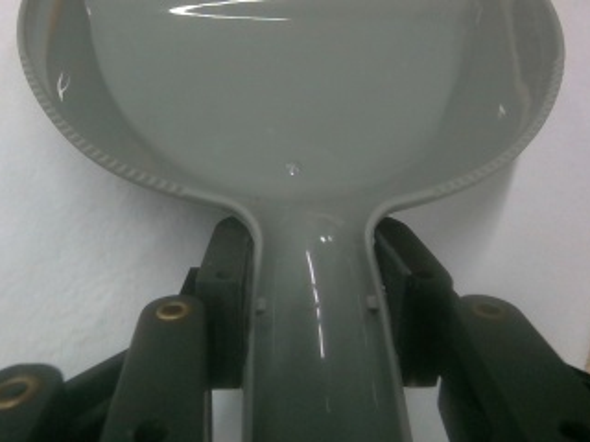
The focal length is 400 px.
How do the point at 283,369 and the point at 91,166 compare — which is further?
the point at 91,166

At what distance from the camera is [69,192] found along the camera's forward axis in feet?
0.499

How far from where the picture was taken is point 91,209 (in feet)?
0.494

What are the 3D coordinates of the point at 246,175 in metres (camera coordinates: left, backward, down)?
(0.018, -0.141, -0.016)

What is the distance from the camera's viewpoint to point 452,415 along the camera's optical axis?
0.228ft

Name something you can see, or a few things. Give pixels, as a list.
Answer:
- pan (294, 91)

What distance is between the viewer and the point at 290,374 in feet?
0.245

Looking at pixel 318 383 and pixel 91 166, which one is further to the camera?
pixel 91 166

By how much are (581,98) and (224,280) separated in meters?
0.209

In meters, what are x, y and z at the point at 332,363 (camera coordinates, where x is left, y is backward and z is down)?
(-0.007, -0.075, 0.027)

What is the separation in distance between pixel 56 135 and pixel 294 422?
0.503 feet

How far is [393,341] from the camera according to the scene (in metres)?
0.080

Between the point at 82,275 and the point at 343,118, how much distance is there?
4.60 inches

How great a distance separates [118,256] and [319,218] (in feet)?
0.292

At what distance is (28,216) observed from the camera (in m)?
0.146

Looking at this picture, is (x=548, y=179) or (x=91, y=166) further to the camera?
(x=548, y=179)

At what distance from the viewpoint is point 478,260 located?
16.0 cm

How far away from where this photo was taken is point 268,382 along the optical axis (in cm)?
7.4
